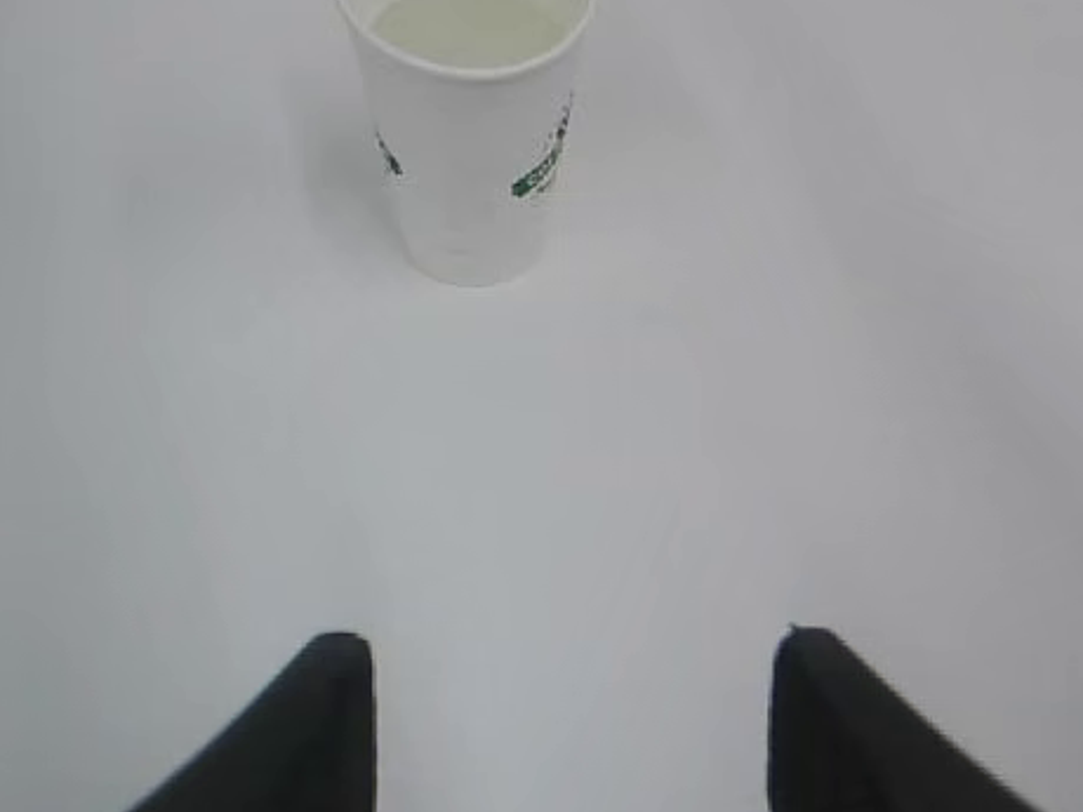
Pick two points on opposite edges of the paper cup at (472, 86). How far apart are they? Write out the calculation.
True size ≈ 6.4 cm
Opposite edges: (371, 114), (580, 58)
Size in the image = sqrt((580 - 371)^2 + (114 - 58)^2) = 216 px
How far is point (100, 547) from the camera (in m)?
0.336
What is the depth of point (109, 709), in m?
0.311
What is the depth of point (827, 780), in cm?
9.5
